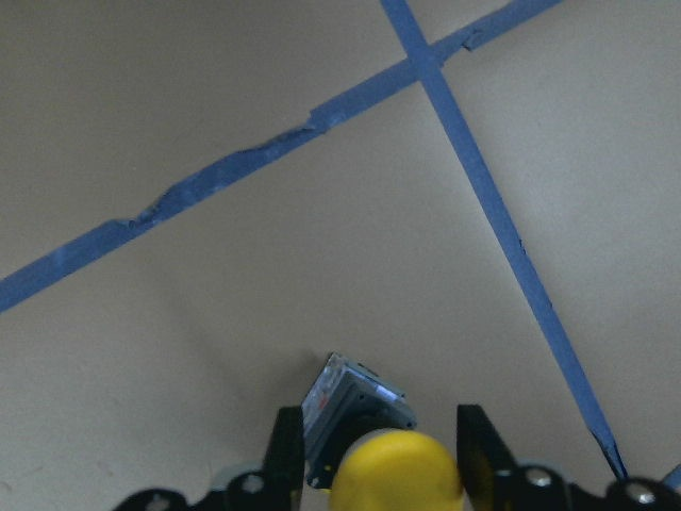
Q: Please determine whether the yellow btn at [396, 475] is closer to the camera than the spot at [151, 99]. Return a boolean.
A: true
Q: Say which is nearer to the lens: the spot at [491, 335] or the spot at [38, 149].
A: spot at [38, 149]
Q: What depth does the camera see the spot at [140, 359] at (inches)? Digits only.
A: 7
